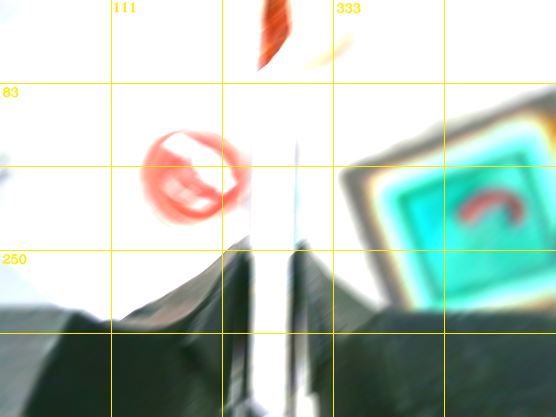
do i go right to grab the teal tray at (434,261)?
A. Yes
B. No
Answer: A
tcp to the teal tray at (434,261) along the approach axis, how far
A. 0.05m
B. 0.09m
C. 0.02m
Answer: B
